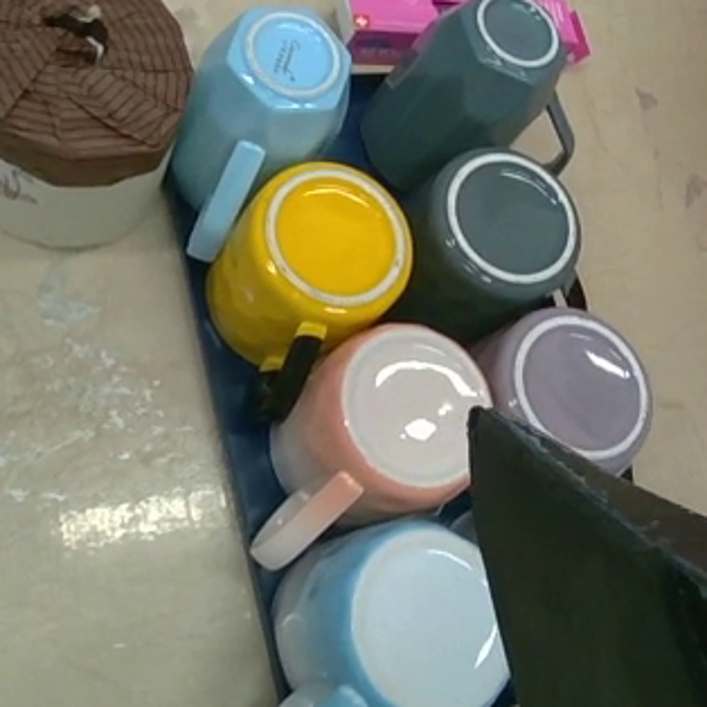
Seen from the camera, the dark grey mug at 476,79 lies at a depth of 44.5 cm.
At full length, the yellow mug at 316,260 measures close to 11.4 cm.
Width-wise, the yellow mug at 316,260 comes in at 7.4 cm.
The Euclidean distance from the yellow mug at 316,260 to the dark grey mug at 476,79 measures 13.1 cm.
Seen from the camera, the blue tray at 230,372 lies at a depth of 46.2 cm.
